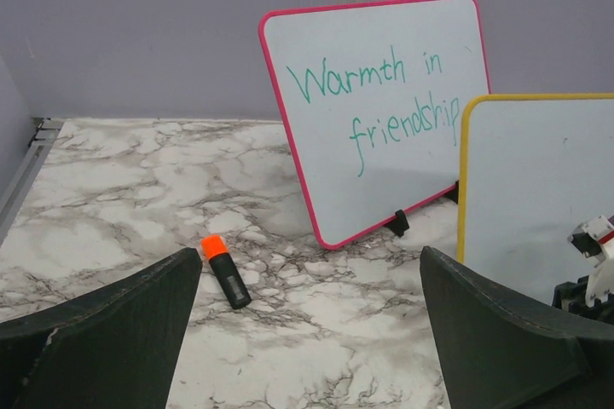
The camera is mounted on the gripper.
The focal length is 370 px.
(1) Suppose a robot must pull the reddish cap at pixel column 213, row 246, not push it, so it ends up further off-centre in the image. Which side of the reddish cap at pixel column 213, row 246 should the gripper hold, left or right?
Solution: left
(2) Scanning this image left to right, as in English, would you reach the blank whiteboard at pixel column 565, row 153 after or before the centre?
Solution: after
